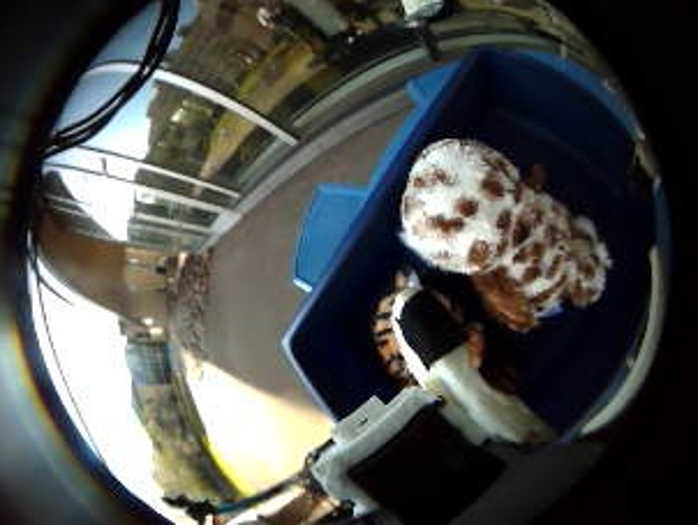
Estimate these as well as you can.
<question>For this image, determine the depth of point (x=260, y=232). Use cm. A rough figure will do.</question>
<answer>I'd say 189cm.</answer>
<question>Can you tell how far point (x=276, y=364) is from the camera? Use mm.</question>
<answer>The depth is 1503mm.</answer>
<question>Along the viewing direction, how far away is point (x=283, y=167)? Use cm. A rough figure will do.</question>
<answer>I'd say 145cm.</answer>
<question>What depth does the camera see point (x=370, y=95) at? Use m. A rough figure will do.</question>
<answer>The camera is 0.86m from point (x=370, y=95).</answer>
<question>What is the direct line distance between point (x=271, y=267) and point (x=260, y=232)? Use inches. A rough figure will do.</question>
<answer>My estimate is 21in.</answer>
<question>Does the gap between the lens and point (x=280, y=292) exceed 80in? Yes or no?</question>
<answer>no</answer>
